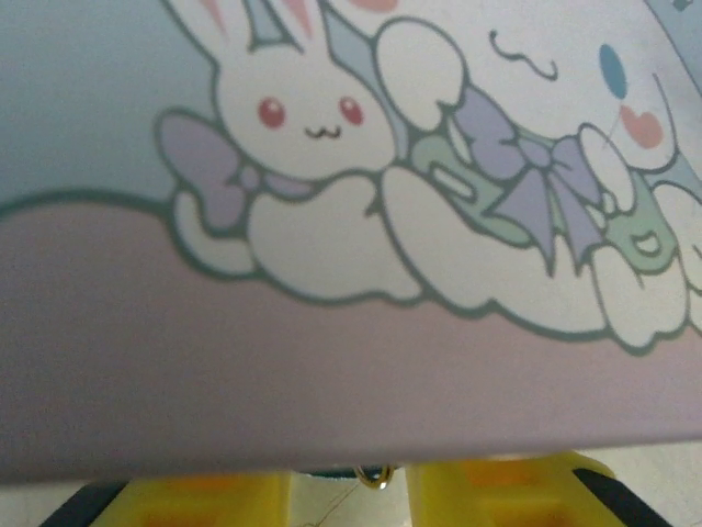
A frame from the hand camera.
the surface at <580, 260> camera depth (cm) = 4
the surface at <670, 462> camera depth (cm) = 16
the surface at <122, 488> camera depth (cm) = 6
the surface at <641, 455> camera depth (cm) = 16
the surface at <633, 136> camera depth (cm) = 6
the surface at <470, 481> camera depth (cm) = 6
